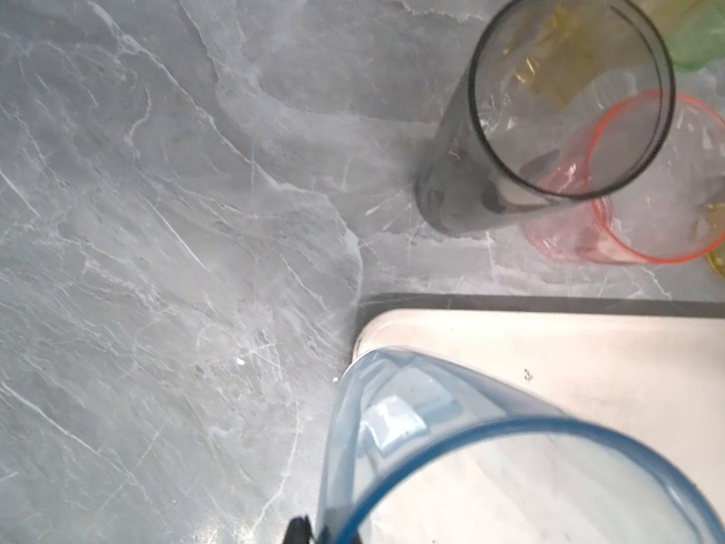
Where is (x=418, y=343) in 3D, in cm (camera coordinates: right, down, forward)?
(3.9, 5.0, 29.9)

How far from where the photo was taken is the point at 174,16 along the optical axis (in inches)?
12.15

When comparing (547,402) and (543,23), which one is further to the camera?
(547,402)

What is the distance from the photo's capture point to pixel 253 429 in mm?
285

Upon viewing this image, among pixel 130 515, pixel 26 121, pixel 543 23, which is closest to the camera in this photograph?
pixel 543 23

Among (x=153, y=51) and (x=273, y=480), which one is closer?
(x=273, y=480)

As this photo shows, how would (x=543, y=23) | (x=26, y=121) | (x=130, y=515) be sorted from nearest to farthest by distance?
(x=543, y=23), (x=130, y=515), (x=26, y=121)

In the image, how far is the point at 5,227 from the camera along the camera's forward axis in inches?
11.04

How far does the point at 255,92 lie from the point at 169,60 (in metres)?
0.066

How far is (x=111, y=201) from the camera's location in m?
0.290

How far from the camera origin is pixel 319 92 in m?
0.314

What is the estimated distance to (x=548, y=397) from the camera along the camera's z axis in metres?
0.305

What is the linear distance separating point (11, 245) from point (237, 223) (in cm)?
16.5

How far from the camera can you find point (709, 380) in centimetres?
31.8

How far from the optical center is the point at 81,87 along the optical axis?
0.296 meters

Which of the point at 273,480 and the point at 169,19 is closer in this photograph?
the point at 273,480

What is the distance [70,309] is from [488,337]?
303 millimetres

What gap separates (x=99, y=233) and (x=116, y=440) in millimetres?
141

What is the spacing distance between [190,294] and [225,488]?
0.134 m

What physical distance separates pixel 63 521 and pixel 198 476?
10.1cm

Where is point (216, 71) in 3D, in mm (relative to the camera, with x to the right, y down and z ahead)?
(-110, -137, 308)

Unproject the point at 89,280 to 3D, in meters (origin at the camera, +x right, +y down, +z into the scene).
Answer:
(-0.199, 0.006, 0.283)

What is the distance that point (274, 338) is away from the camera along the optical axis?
0.293m
